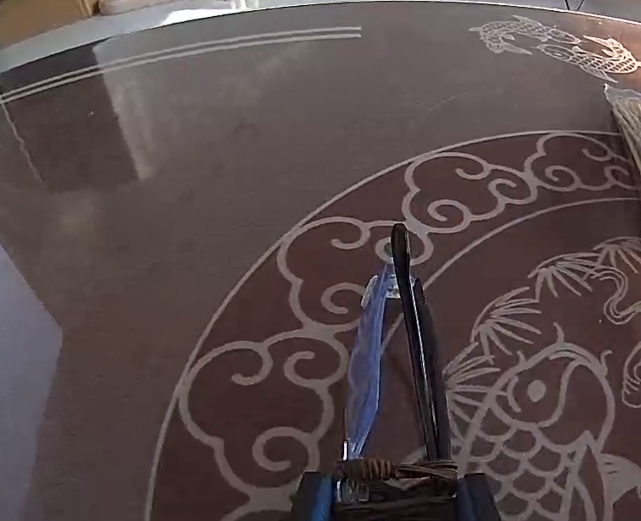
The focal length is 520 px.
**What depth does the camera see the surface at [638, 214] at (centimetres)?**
About 18.7 cm.

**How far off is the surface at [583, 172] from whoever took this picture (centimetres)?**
About 20.7 cm.

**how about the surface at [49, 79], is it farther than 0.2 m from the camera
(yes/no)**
Yes.

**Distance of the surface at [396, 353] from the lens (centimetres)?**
About 15.3 cm.

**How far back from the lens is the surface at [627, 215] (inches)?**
About 7.4 in.

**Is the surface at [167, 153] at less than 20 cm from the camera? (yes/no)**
No.

